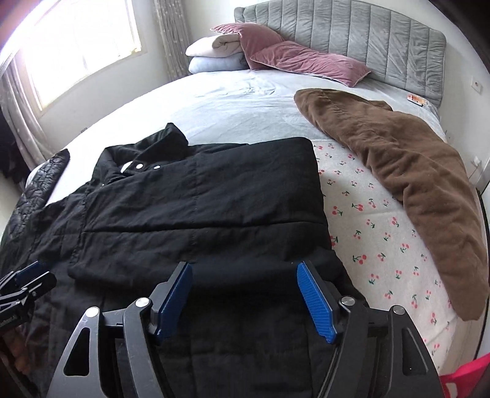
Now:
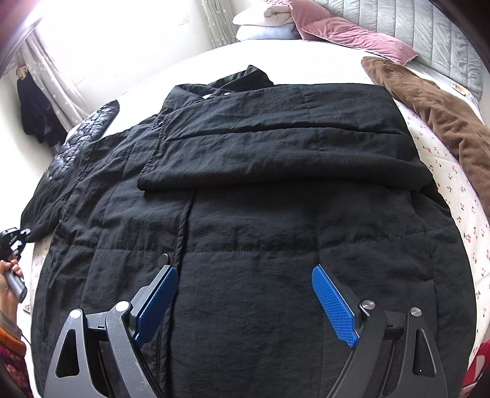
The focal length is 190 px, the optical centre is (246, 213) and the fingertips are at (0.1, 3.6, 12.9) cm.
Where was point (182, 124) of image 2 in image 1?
[95, 213]
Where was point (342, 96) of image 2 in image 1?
[238, 171]
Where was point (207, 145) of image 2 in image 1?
[108, 246]
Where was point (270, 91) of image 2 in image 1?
[168, 170]
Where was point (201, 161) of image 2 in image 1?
[103, 264]
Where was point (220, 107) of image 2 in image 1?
[123, 195]
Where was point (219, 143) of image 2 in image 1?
[115, 246]
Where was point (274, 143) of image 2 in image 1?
[151, 254]
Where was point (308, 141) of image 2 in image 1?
[179, 252]
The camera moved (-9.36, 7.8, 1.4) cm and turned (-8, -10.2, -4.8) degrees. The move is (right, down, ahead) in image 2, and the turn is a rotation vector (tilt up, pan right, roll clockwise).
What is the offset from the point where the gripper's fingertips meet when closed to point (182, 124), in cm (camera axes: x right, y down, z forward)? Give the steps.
In image 1: (95, 213)
Lens distortion: too large to triangulate
Depth ≈ 24.5 cm
Right of the camera ≈ -9.4 cm
Down from the camera ≈ -13.1 cm
Offset = (right, down, depth) - fingertips = (-9.4, -13.1, 24.5) - (0.1, 3.6, 12.9) = (-9.5, -16.7, 11.6) cm
If I closed now, would that point be between the fingertips? no
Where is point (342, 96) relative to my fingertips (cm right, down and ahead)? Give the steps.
In image 1: (238, 171)
Lens distortion: too large to triangulate
Depth ≈ 19.3 cm
Right of the camera ≈ 12.9 cm
Down from the camera ≈ -15.7 cm
Offset = (right, down, depth) - fingertips = (12.9, -15.7, 19.3) - (0.1, 3.6, 12.9) = (12.8, -19.3, 6.4) cm
If I closed now, would that point be between the fingertips? no
